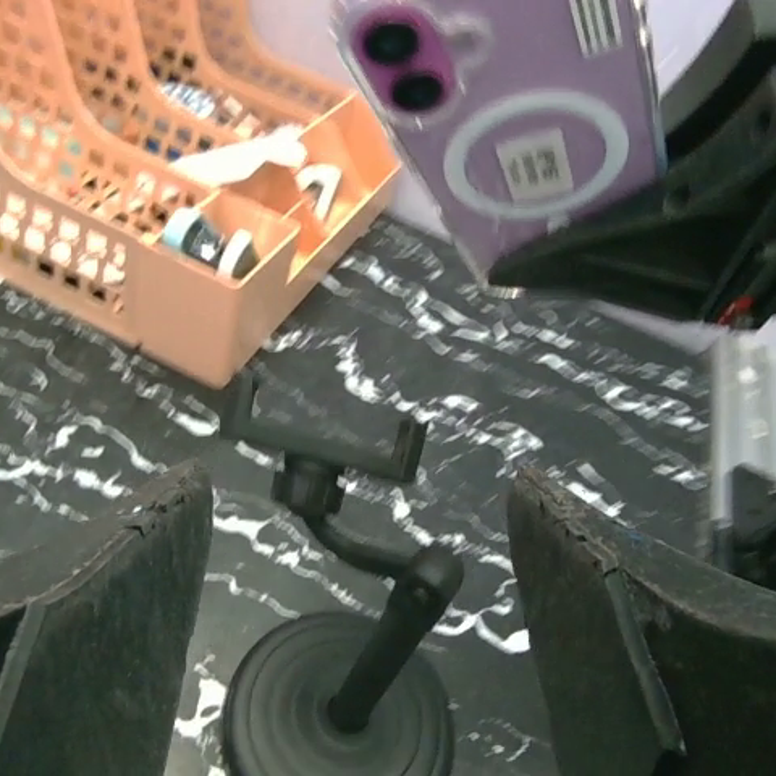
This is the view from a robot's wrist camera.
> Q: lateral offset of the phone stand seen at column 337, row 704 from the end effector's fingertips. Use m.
0.013 m to the left
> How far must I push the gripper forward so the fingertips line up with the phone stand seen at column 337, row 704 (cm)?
about 1.6 cm
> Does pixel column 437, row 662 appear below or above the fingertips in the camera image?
below
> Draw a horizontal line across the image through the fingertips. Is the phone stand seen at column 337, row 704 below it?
yes
